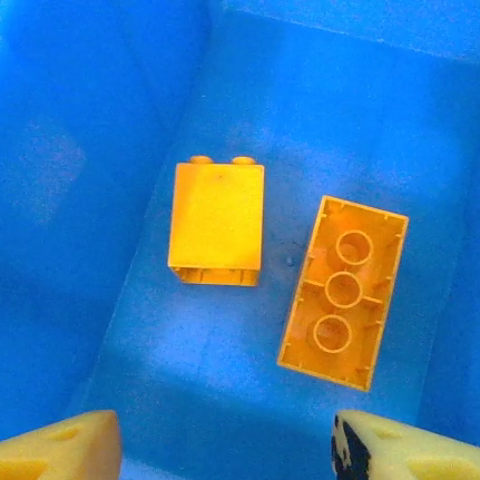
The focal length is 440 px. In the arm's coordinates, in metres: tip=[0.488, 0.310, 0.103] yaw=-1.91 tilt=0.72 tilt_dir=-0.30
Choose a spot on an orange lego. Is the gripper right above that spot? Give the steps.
Orange lego: at (346, 283)
Where the gripper would land: (231, 411)
Error right in the image ≈ 0.042 m
Error up in the image ≈ 0.043 m
Image right, in the arm's axes = (cos(yaw), sin(yaw)) = (cos(-1.91), sin(-1.91)) = (-0.333, -0.943)
Image up, in the arm's axes = (-sin(yaw), cos(yaw)) = (0.943, -0.333)
Move = error right × image right + error up × image up = 0.042 × (-0.333, -0.943) + 0.043 × (0.943, -0.333) = (0.027, -0.054) m
New position = tip + move = (0.488, 0.310) + (0.027, -0.054) = (0.515, 0.256) m
Distance to move = √(0.027² + (-0.054)²) = 0.060 m
Lined up (within 0.02 m)? 0.060 ≥ 0.02, so no
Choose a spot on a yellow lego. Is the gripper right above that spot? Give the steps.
Yellow lego: at (217, 208)
Where the gripper would land: (231, 411)
Error right in the image ≈ -0.003 m
Error up in the image ≈ 0.069 m
Image right, in the arm's axes = (cos(yaw), sin(yaw)) = (cos(-1.91), sin(-1.91)) = (-0.333, -0.943)
Image up, in the arm's axes = (-sin(yaw), cos(yaw)) = (0.943, -0.333)
Move = error right × image right + error up × image up = -0.003 × (-0.333, -0.943) + 0.069 × (0.943, -0.333) = (0.066, -0.020) m
New position = tip + move = (0.488, 0.310) + (0.066, -0.020) = (0.554, 0.290) m
Distance to move = √(0.066² + (-0.020)²) = 0.069 m
Lined up (within 0.02 m)? 0.069 ≥ 0.02, so no
